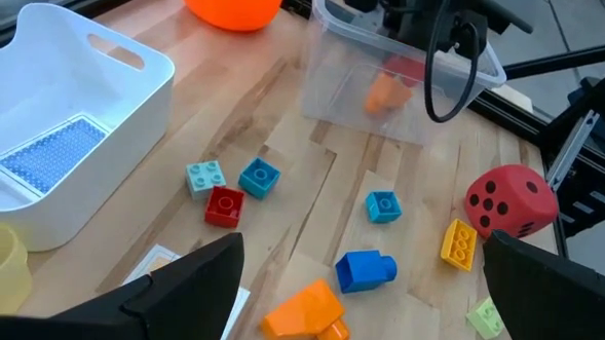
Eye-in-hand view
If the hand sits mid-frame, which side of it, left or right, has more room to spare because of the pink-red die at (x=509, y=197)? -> left
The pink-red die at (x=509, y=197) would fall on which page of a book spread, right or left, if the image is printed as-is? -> right
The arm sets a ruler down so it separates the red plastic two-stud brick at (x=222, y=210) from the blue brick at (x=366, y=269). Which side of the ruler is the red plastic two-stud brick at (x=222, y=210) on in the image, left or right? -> left
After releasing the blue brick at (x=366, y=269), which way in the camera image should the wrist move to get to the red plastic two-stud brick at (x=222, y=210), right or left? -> left
